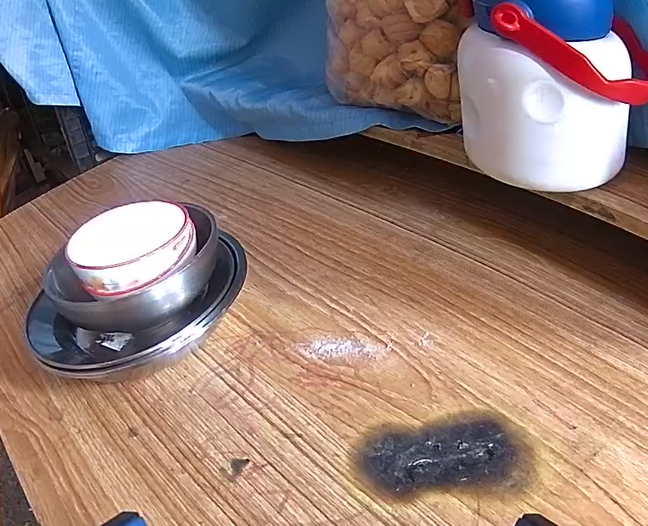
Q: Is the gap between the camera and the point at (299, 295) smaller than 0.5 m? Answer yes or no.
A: Yes
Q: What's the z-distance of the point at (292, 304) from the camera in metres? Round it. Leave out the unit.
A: 0.38
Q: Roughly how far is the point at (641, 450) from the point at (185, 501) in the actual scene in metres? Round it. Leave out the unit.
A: 0.23
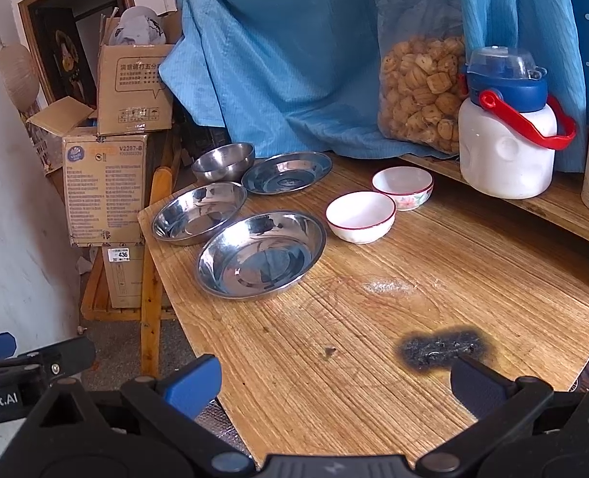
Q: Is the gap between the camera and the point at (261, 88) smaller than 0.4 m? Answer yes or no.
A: No
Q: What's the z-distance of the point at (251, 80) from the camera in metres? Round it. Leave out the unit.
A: 0.66
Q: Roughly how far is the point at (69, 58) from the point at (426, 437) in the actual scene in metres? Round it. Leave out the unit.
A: 4.09
